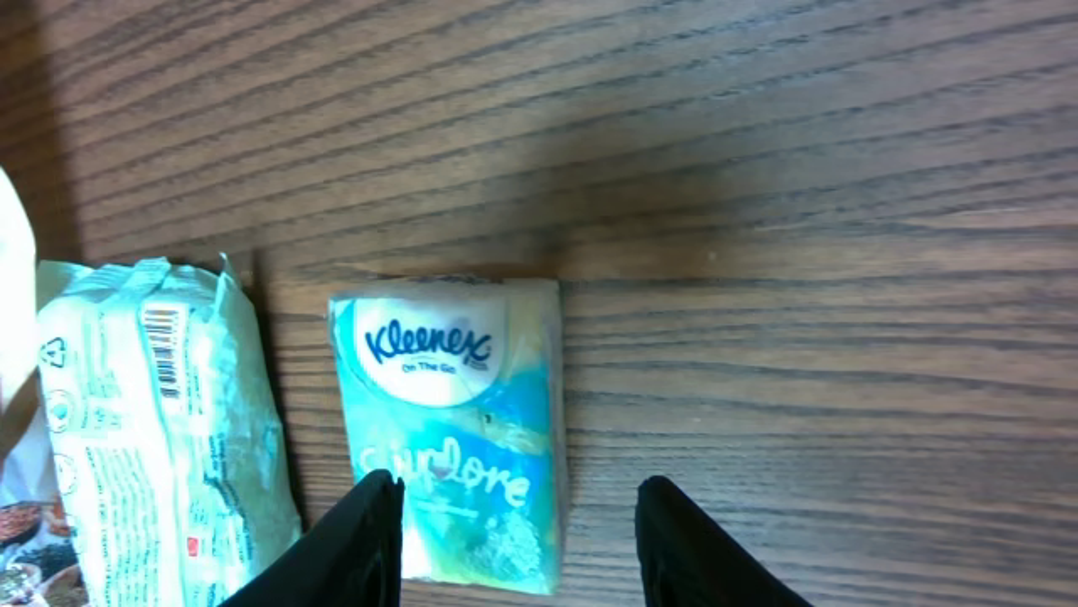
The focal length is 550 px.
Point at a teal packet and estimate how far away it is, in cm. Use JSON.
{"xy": [152, 420], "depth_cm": 15.1}
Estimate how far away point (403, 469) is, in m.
0.132
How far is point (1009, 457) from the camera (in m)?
0.128
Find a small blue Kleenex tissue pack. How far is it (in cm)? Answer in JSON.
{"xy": [450, 420], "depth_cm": 12.5}
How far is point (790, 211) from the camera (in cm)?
12.6
